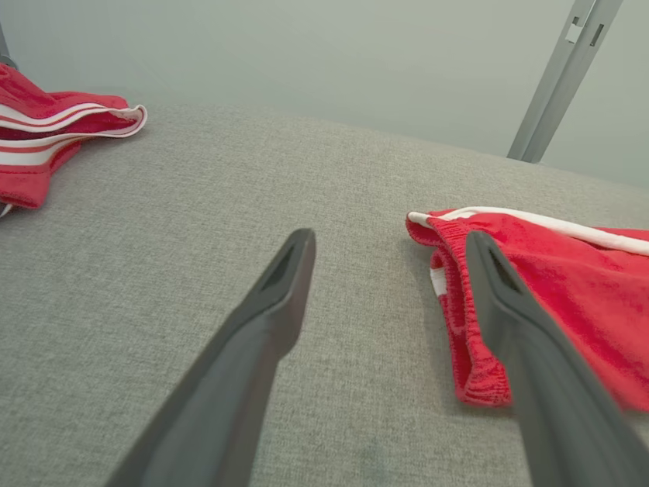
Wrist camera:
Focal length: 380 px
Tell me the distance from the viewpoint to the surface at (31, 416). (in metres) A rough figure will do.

0.16 metres

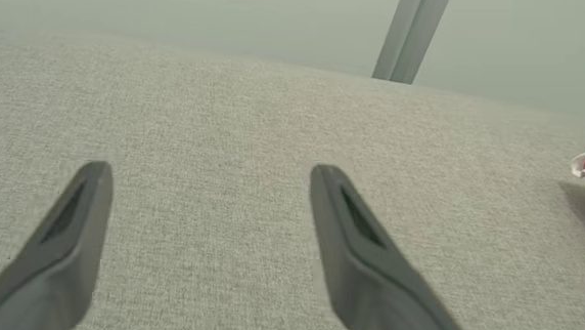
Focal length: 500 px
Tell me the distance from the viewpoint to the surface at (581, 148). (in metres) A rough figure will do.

0.47 metres

